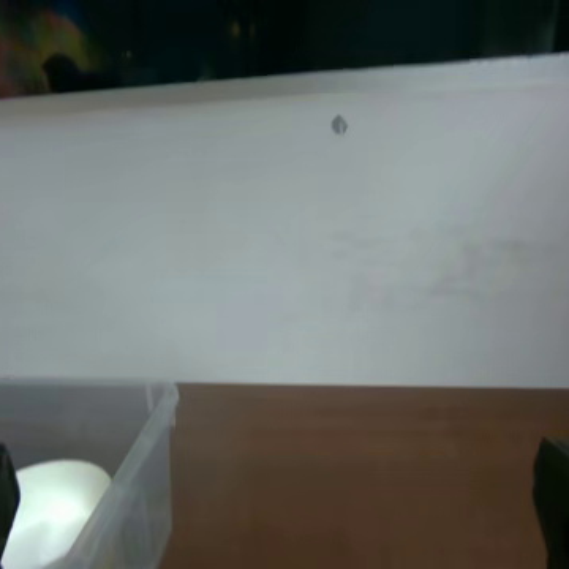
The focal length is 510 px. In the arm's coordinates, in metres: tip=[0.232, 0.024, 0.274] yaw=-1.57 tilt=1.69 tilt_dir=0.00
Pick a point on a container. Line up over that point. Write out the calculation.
Container: at (100, 424)
Where the gripper would land: below the image
Error right in the image: about -0.158 m
Error up in the image: about 0.312 m
Image right, in the arm's axes = (cos(yaw), sin(yaw)) = (cos(-1.57), sin(-1.57)) = (0.001, -1.000)
Image up, in the arm's axes = (-sin(yaw), cos(yaw)) = (1.000, 0.001)
Move = error right * image right + error up * image up = -0.158 * (0.001, -1.000) + 0.312 * (1.000, 0.001) = (0.312, 0.158) m
Goal = tip + move = (0.232, 0.024) + (0.312, 0.158) = (0.544, 0.182) m
Length of the move = sqrt(0.312^2 + 0.158^2) = 0.350 m
Lined up before moving (within 0.02 m)? 0.350 >= 0.02, so no
